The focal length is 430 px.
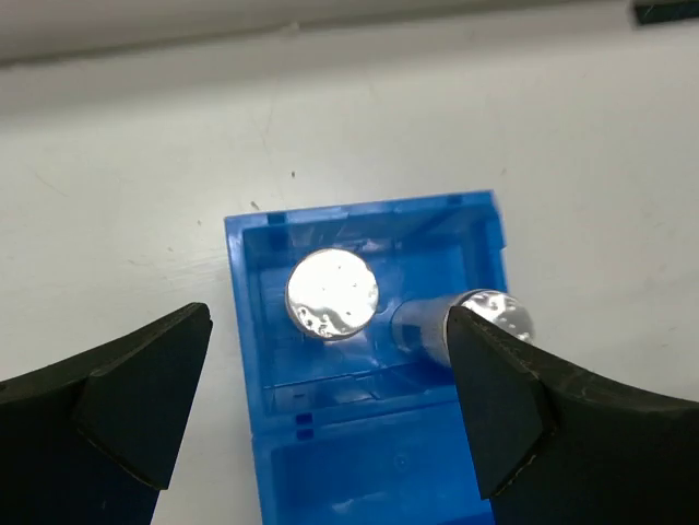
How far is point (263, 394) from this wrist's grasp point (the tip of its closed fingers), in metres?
0.18

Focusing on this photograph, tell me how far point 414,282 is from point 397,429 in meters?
0.14

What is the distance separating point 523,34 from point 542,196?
194mm

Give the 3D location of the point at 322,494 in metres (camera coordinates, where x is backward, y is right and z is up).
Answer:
(-0.400, -0.017, -0.214)

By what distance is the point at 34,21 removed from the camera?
38.3 cm

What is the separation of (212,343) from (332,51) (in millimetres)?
328

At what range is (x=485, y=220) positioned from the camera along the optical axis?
0.39 m

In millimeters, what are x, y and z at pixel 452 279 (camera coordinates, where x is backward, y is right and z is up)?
(-444, 115, -13)

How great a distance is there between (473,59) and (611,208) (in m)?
0.23

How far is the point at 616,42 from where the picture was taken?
0.51 m

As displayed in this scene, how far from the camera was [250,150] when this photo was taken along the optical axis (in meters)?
0.43

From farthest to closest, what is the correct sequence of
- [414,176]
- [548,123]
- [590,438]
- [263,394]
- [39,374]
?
[548,123] → [414,176] → [263,394] → [39,374] → [590,438]

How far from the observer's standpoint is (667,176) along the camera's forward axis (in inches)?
19.58

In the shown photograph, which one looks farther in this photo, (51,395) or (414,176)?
(414,176)

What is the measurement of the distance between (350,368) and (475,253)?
0.550 ft

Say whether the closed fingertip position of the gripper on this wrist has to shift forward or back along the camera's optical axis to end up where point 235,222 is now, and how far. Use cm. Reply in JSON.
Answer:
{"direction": "forward", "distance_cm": 16.4}

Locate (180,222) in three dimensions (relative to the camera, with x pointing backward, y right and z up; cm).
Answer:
(-41.4, -15.5, 4.3)

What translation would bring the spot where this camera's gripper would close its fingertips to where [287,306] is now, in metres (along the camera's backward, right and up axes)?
(-0.121, -0.028, -0.009)

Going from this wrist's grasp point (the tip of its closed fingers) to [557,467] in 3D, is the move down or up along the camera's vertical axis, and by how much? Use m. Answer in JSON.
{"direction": "down", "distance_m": 0.017}

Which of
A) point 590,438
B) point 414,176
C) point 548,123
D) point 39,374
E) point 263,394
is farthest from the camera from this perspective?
point 548,123

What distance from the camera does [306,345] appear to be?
415 millimetres

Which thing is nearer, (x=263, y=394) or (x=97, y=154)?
(x=263, y=394)

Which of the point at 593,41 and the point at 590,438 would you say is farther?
the point at 593,41

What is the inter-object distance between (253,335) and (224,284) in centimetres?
11.5

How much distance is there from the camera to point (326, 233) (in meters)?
0.36

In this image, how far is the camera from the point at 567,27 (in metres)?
0.50

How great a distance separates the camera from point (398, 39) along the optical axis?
47.1 cm
